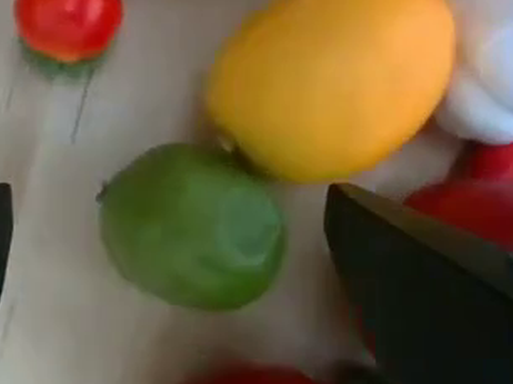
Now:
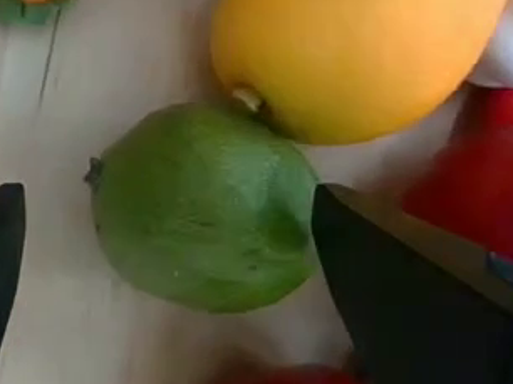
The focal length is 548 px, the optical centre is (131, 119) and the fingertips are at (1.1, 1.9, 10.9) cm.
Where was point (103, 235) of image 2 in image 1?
[109, 243]
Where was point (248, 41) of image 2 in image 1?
[226, 97]
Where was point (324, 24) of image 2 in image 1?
[290, 85]
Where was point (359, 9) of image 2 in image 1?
[320, 73]
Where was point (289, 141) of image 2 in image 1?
[260, 177]
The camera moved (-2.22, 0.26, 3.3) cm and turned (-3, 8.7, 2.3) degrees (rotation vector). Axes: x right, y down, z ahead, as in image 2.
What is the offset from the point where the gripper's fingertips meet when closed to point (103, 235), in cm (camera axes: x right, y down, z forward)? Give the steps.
Same point in image 1: (109, 243)
Lens distortion: small
Corrected for the turn = (109, 243) rotated by (3, -8.7, -2.3) degrees = (30, 217)
Parallax in x = 30 - 103 = -73 px
Pixels from centre = 30 - 131 = -101 px
Depth = (focal length × move right - pixels from centre × move ahead) / parallax = (548 × (-2.22) - (-101) × 3.3) / (-73) = (-1216.56 - (-333.3)) / (-73) = -883.26 / (-73) = 12.1 cm
Right of the camera = (x - centre x) × depth / focal length = (103 - 131) × 12.1 / 548 = -0.6 cm
Down from the camera = (y - centre y) × depth / focal length = (235 - 119) × 12.1 / 548 = 2.6 cm
From the fingertips = (right, down, depth) - fingertips = (-0.6, 2.6, 12.1) - (1.1, 1.9, 10.9) = (-1.7, 0.7, 1.2) cm
Would the fingertips close on that exact spot? maybe
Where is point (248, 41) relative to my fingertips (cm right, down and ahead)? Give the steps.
Same point in image 1: (226, 97)
Lens distortion: small
Corrected for the turn = (226, 97) rotated by (3, -8.7, -2.3) degrees = (141, 67)
Parallax in x = 141 - 248 = -107 px
Pixels from centre = 141 - 131 = 10 px
Depth = (focal length × move right - pixels from centre × move ahead) / parallax = (548 × (-2.22) - 10 × 3.3) / (-107) = (-1216.56 - 33) / (-107) = -1249.56 / (-107) = 11.7 cm
Right of the camera = (x - centre x) × depth / focal length = (248 - 131) × 11.7 / 548 = 2.5 cm
Down from the camera = (y - centre y) × depth / focal length = (41 - 119) × 11.7 / 548 = -1.7 cm
From the fingertips = (right, down, depth) - fingertips = (2.5, -1.7, 11.7) - (1.1, 1.9, 10.9) = (1.4, -3.6, 0.8) cm
Would the fingertips close on that exact spot? no
